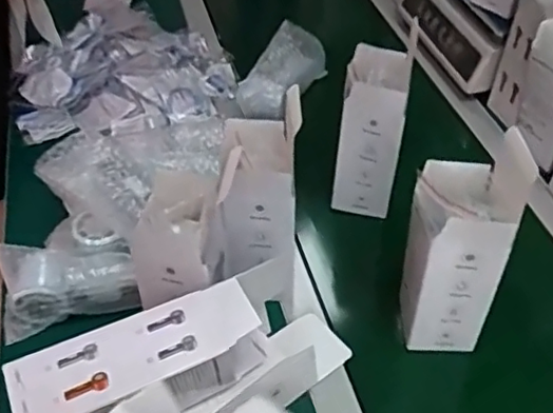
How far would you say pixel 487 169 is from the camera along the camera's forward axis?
59.8 cm

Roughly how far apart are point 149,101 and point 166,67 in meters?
0.094

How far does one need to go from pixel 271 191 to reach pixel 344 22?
2.762ft

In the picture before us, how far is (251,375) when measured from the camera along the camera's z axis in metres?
0.579

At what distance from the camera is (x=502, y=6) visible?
3.003ft

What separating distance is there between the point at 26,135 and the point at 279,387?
0.569 meters

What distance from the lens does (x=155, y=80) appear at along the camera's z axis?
39.08 inches

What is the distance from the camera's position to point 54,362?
20.11 inches

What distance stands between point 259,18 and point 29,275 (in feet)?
3.677

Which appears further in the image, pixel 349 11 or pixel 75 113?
pixel 349 11

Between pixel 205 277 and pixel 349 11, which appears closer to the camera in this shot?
pixel 205 277

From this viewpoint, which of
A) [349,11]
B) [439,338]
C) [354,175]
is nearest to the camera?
[439,338]

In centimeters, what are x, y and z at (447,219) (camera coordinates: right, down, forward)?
(14.7, 1.1, 55.7)

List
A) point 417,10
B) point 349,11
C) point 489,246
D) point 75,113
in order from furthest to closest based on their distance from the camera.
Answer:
point 349,11 > point 417,10 > point 75,113 > point 489,246

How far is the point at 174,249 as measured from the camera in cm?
56.7

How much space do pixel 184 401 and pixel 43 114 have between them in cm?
58.0

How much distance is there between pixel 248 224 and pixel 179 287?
96 mm

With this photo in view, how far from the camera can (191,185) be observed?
22.75 inches

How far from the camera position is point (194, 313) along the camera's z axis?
1.769 feet

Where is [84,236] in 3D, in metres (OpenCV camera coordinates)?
(-0.210, 0.033, 0.731)

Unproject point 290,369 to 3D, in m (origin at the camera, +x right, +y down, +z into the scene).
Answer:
(0.013, 0.152, 0.609)

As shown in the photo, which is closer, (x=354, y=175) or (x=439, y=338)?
(x=439, y=338)

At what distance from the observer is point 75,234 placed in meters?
0.725
